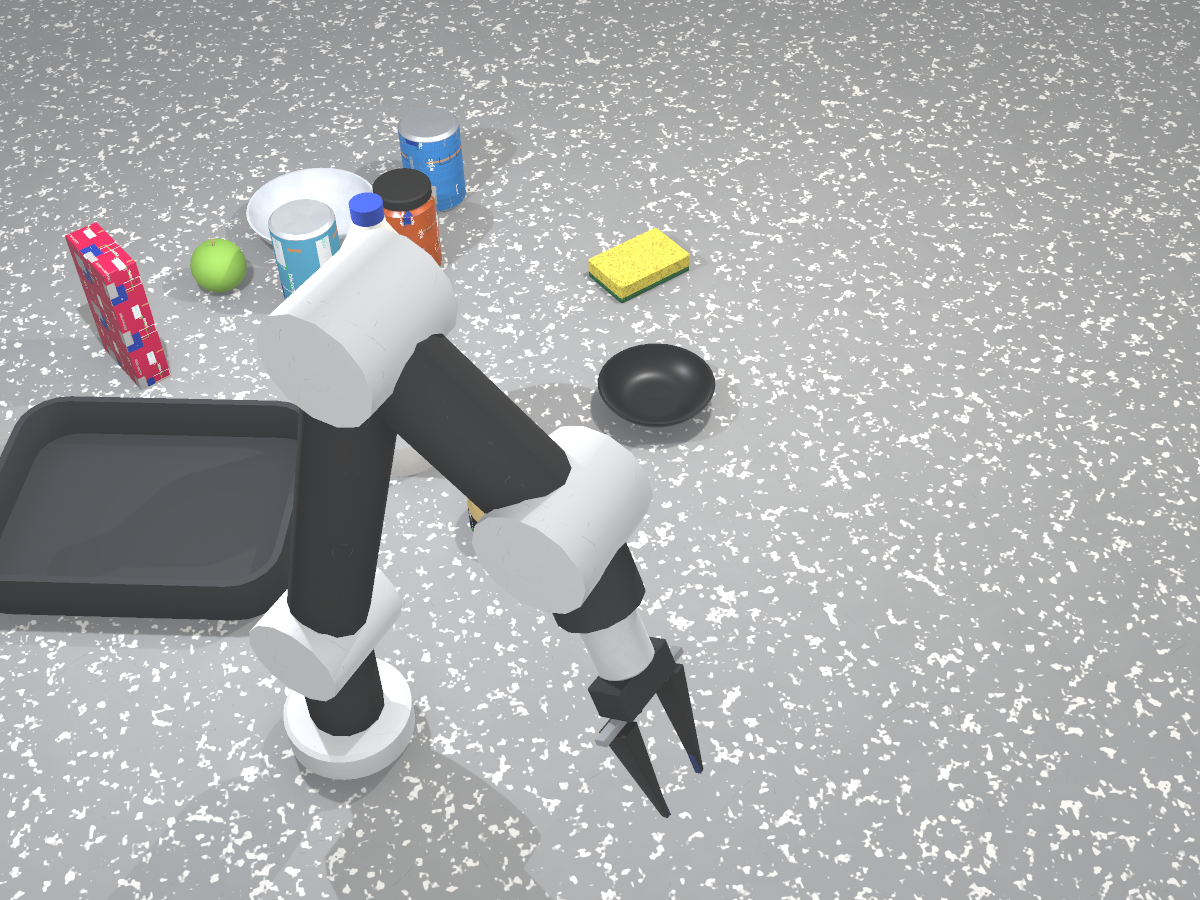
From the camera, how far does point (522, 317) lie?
1.644 metres

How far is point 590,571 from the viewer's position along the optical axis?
897mm

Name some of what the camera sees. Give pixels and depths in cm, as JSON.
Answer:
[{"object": "box", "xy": [118, 304], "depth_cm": 148.5}, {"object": "bowl", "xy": [656, 385], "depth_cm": 155.6}]

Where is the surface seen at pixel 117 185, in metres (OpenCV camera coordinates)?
(-0.616, -0.338, 1.835)

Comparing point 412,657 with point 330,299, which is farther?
point 412,657

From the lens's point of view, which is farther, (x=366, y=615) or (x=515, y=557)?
(x=366, y=615)

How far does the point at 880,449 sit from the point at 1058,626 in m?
0.266

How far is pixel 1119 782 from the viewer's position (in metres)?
1.215

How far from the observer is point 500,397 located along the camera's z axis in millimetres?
893

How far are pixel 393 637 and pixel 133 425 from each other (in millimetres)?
400

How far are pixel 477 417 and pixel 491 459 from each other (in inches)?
1.09

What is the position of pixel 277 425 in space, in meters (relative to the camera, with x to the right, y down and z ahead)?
(-0.336, -0.026, 1.497)

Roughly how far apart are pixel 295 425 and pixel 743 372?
0.484 m

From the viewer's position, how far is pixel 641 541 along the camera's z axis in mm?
1408

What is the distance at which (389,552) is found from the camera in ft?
4.603

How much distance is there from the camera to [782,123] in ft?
6.270

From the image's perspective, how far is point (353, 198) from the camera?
1.285m

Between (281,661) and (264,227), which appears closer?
(281,661)
